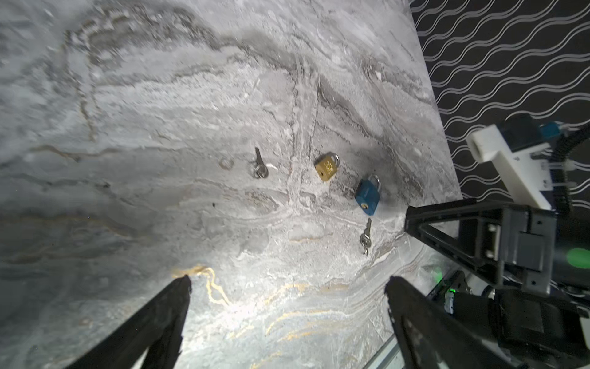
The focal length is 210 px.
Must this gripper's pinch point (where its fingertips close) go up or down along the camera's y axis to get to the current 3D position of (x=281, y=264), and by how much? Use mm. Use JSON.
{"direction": "down", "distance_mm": 38}

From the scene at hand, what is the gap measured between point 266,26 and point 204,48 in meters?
0.099

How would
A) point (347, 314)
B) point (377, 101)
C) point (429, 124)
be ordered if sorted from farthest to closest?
point (429, 124), point (377, 101), point (347, 314)

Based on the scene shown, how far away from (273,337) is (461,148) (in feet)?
2.236

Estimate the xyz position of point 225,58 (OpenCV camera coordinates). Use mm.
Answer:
(-69, -115, 224)

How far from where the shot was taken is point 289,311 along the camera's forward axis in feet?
0.685

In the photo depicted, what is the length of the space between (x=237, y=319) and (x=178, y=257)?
0.238ft

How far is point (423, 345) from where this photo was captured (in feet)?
0.257

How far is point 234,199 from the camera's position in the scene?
19.9cm

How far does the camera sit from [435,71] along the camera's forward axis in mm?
633

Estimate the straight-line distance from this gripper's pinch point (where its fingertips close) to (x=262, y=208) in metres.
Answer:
0.124

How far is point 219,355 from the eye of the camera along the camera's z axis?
6.57 inches

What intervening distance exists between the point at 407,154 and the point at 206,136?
1.290 feet

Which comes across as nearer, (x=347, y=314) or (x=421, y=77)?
(x=347, y=314)

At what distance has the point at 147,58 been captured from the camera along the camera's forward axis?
0.588 feet

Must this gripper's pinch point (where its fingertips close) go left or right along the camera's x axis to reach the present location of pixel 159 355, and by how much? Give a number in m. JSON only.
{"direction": "left", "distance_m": 0.049}

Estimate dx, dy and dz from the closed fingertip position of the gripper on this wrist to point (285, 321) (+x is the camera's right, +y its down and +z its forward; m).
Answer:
(-0.004, 0.086, 0.110)

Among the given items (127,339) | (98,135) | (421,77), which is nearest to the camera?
(127,339)

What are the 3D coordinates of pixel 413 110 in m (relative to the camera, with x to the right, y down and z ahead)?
(0.294, -0.138, 0.489)

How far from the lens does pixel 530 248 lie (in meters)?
0.165

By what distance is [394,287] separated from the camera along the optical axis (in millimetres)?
91

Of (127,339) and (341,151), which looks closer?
(127,339)

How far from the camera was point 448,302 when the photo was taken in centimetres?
37.4

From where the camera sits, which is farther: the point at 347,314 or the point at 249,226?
the point at 347,314

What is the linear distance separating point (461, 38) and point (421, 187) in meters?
0.453

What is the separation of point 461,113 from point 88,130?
78.4 centimetres

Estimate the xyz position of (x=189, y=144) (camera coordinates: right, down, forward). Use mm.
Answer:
(-90, -24, 185)
